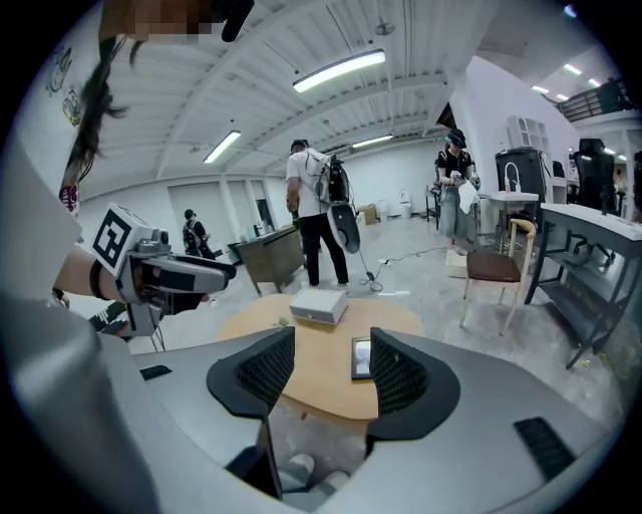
(1) What's the distance from my viewpoint to the surface at 431,176? Answer in centimeters.
Solution: about 419 centimetres
(2) Is it the case that the surface at 311,337 lies farther from the camera than the surface at 211,180?
Solution: no
(3) How far would I have to move to get from the surface at 445,228 to the surface at 311,337 in a straight line? Answer in centimeters.
Solution: about 194 centimetres
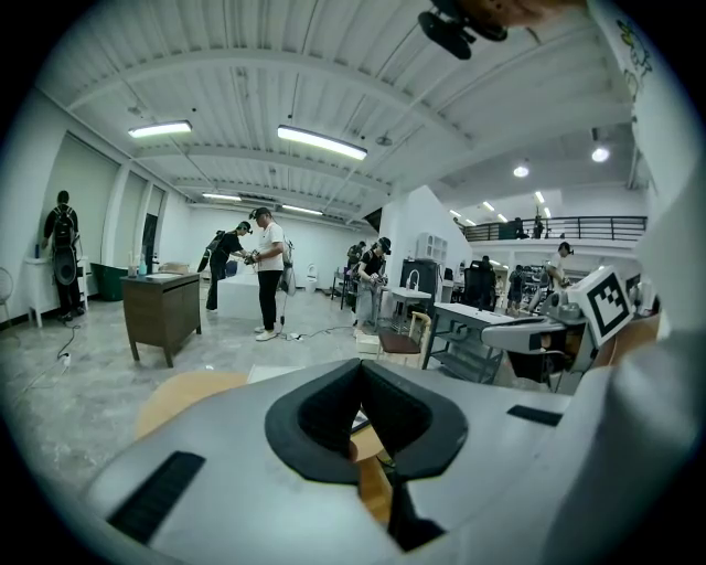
(4) What's the distance from my viewpoint to the surface at 296,171? Answer in centimeters.
Solution: about 308 centimetres
(5) Is it the case that the surface at 421,265 lies farther from the camera than the surface at 305,268?
Solution: no
(6) How far would I have to move to get from the surface at 305,268 to the surface at 335,195 in a straight line? Answer in centimeters.
Solution: about 262 centimetres
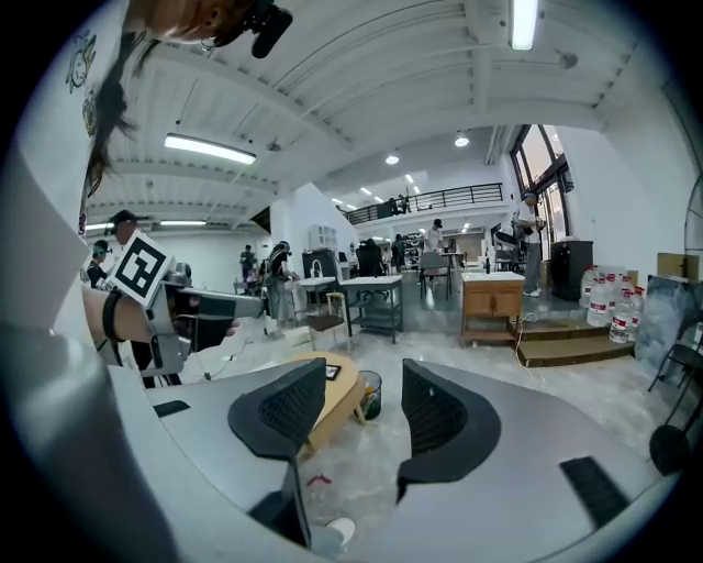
(7) What's the distance from my viewpoint to the surface at 311,206? Answer in centimeters.
Solution: about 454 centimetres
(8) Is it the case that the surface at 296,265 lies farther from the camera than the surface at 322,162?
Solution: yes
(9) How far would I have to move to get from the surface at 296,265 to the surface at 311,206 in a straight line? Answer in centimeters.
Solution: about 237 centimetres
